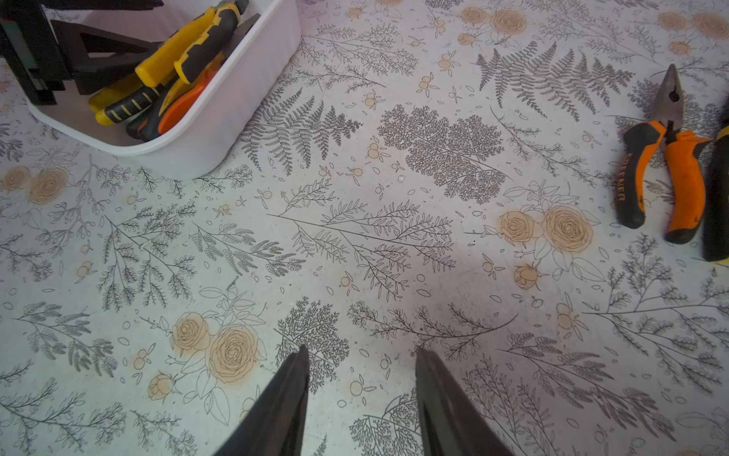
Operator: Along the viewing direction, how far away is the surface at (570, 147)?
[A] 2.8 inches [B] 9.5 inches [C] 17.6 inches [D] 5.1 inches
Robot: B
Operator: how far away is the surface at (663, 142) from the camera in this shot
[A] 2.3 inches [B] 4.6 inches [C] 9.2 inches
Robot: C
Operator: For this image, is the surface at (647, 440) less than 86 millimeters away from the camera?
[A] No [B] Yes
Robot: A
